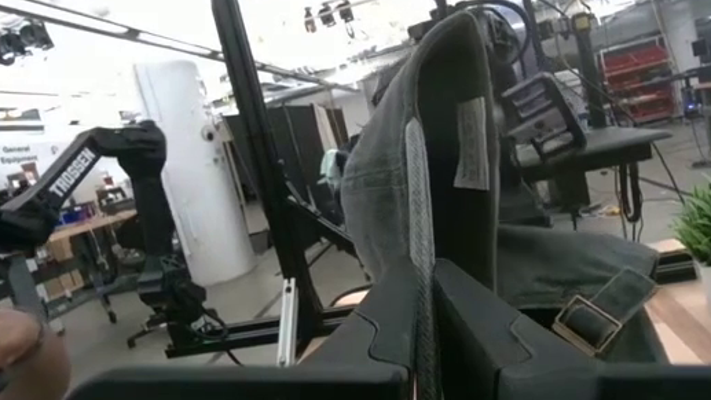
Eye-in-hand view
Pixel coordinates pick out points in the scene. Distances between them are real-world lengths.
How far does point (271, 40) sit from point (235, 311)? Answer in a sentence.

My estimate is 2.72 m.

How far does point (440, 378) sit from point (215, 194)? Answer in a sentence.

My estimate is 4.40 m.

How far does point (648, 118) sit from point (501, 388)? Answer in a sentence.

My estimate is 4.83 m.

